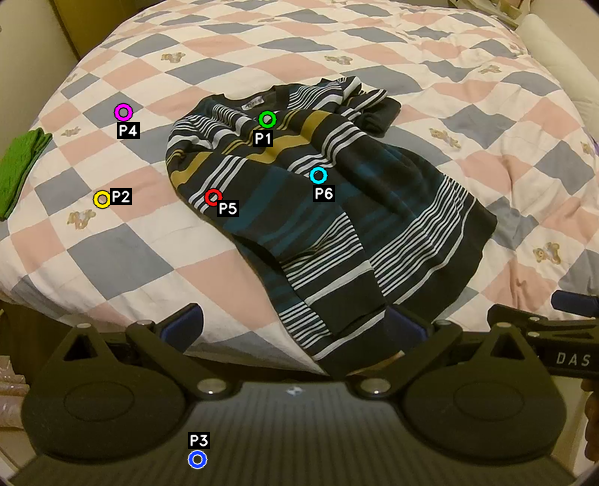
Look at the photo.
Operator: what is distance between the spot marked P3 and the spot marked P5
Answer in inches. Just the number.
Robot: 16.6
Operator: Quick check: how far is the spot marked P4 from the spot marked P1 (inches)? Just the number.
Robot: 16.2
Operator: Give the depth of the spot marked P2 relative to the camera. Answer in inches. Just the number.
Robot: 17.5
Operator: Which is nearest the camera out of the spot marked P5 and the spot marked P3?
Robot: spot marked P3
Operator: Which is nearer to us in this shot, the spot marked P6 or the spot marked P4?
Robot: spot marked P6
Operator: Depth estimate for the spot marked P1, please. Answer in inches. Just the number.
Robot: 20.1
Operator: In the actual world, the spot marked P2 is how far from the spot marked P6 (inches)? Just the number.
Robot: 16.3
